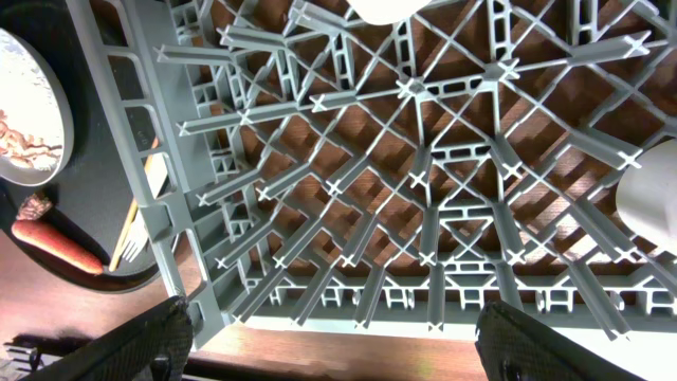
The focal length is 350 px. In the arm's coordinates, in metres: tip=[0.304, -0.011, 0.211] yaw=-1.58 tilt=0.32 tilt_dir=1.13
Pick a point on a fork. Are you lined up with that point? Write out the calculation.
Fork: at (132, 243)
Spot straight below the gripper: (410, 160)
Offset right in the image: about -0.331 m
Offset up in the image: about -0.127 m
Image right, in the arm's axes = (cos(yaw), sin(yaw)) = (cos(-1.58), sin(-1.58)) = (-0.009, -1.000)
Image up, in the arm's axes = (-sin(yaw), cos(yaw)) = (1.000, -0.009)
Move = offset right * image right + offset up * image up = -0.331 * (-0.009, -1.000) + (-0.127) * (1.000, -0.009) = (-0.124, 0.332) m
Target = tip + move = (0.304, -0.011) + (-0.124, 0.332) = (0.180, 0.321) m
Distance to move = sqrt((-0.124)^2 + 0.332^2) = 0.354 m
Lined up (within 0.02 m)? 0.354 >= 0.02, so no
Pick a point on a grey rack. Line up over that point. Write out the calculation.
Grey rack: at (423, 180)
Spot straight below the gripper: (410, 160)
Offset right in the image: about 0.015 m
Offset up in the image: about -0.001 m
Image right, in the arm's axes = (cos(yaw), sin(yaw)) = (cos(-1.58), sin(-1.58)) = (-0.009, -1.000)
Image up, in the arm's axes = (-sin(yaw), cos(yaw)) = (1.000, -0.009)
Move = offset right * image right + offset up * image up = 0.015 * (-0.009, -1.000) + (-0.001) * (1.000, -0.009) = (-0.001, -0.015) m
Target = tip + move = (0.304, -0.011) + (-0.001, -0.015) = (0.303, -0.026) m
Distance to move = sqrt((-0.001)^2 + (-0.015)^2) = 0.015 m
Lined up to begin with (within 0.02 m)? 0.015 < 0.02, so yes
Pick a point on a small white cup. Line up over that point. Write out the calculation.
Small white cup: at (651, 206)
Spot straight below the gripper: (410, 160)
Offset right in the image: about 0.148 m
Offset up in the image: about -0.008 m
Image right, in the arm's axes = (cos(yaw), sin(yaw)) = (cos(-1.58), sin(-1.58)) = (-0.009, -1.000)
Image up, in the arm's axes = (-sin(yaw), cos(yaw)) = (1.000, -0.009)
Move = offset right * image right + offset up * image up = 0.148 * (-0.009, -1.000) + (-0.008) * (1.000, -0.009) = (-0.009, -0.148) m
Target = tip + move = (0.304, -0.011) + (-0.009, -0.148) = (0.295, -0.159) m
Distance to move = sqrt((-0.009)^2 + (-0.148)^2) = 0.148 m
Lined up to begin with (within 0.02 m)? 0.148 >= 0.02, so no
